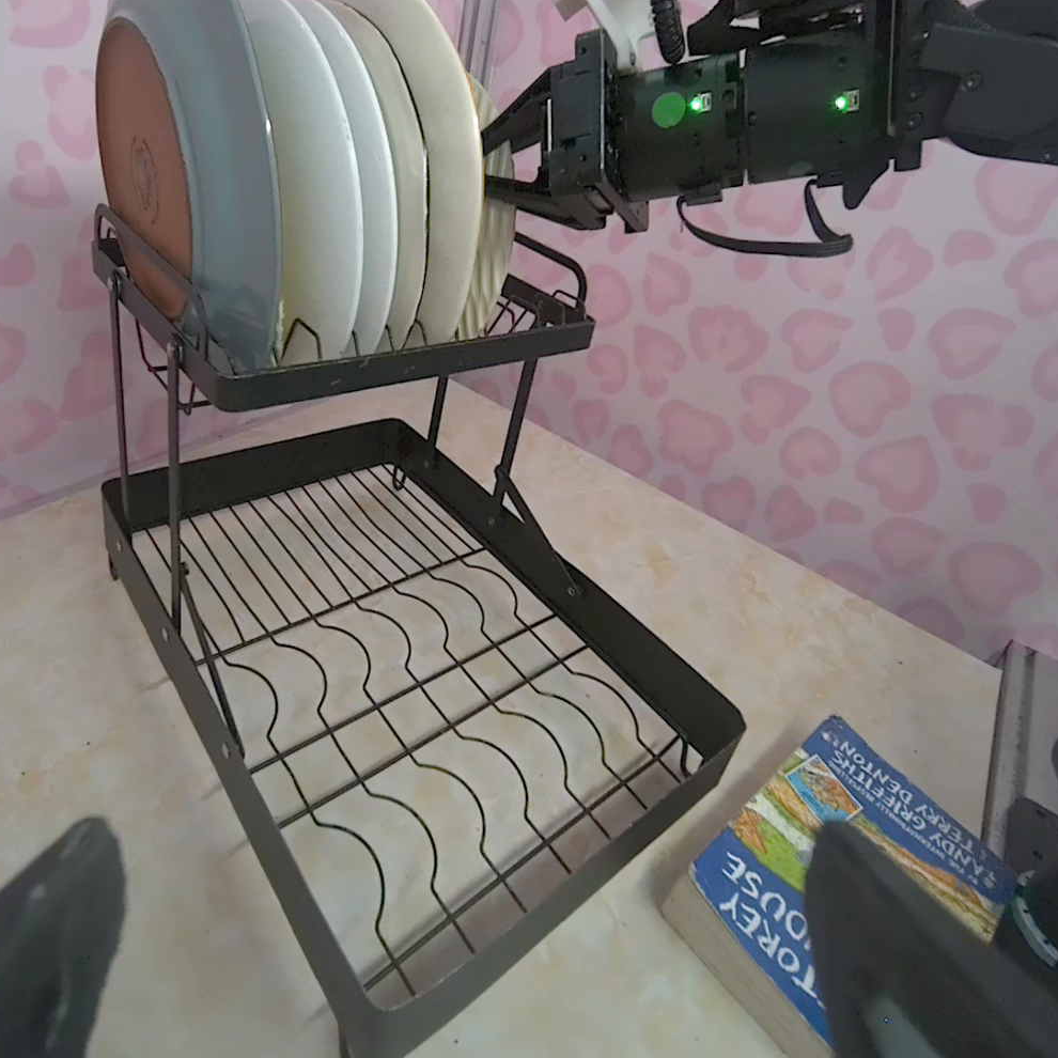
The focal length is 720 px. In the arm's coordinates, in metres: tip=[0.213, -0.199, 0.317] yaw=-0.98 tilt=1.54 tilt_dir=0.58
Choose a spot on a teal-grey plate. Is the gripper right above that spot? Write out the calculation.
Teal-grey plate: pixel (222, 142)
Going straight down, the gripper lands: below the image
Offset right in the image ≈ -0.097 m
Offset up in the image ≈ 0.260 m
Image right, in the arm's axes = (cos(yaw), sin(yaw)) = (cos(-0.98), sin(-0.98)) = (0.557, -0.830)
Image up, in the arm's axes = (-sin(yaw), cos(yaw)) = (0.830, 0.557)
Move = offset right × image right + offset up × image up = -0.097 × (0.557, -0.830) + 0.260 × (0.830, 0.557) = (0.162, 0.225) m
Target = tip + move = (0.213, -0.199) + (0.162, 0.225) = (0.375, 0.026) m
Length of the move = √(0.162² + 0.225²) = 0.277 m
Lined up (within 0.02 m)? 0.277 ≥ 0.02, so no
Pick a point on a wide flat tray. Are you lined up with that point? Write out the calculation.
Wide flat tray: pixel (433, 687)
Going straight down, the gripper lands: below the image
Offset right in the image ≈ 0.035 m
Offset up in the image ≈ 0.307 m
Image right, in the arm's axes = (cos(yaw), sin(yaw)) = (cos(-0.98), sin(-0.98)) = (0.557, -0.830)
Image up, in the arm's axes = (-sin(yaw), cos(yaw)) = (0.830, 0.557)
Move = offset right × image right + offset up × image up = 0.035 × (0.557, -0.830) + 0.307 × (0.830, 0.557) = (0.274, 0.142) m
Target = tip + move = (0.213, -0.199) + (0.274, 0.142) = (0.487, -0.057) m
Length of the move = √(0.274² + 0.142²) = 0.309 m
Lined up (within 0.02 m)? 0.309 ≥ 0.02, so no
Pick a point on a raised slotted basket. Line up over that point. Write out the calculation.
Raised slotted basket: pixel (401, 367)
Going straight down, the gripper lands: below the image
Offset right in the image ≈ -0.014 m
Offset up in the image ≈ 0.298 m
Image right, in the arm's axes = (cos(yaw), sin(yaw)) = (cos(-0.98), sin(-0.98)) = (0.557, -0.830)
Image up, in the arm's axes = (-sin(yaw), cos(yaw)) = (0.830, 0.557)
Move = offset right × image right + offset up × image up = -0.014 × (0.557, -0.830) + 0.298 × (0.830, 0.557) = (0.240, 0.178) m
Target = tip + move = (0.213, -0.199) + (0.240, 0.178) = (0.453, -0.021) m
Length of the move = √(0.240² + 0.178²) = 0.299 m
Already lined up (within 0.02 m)? 0.299 ≥ 0.02, so no
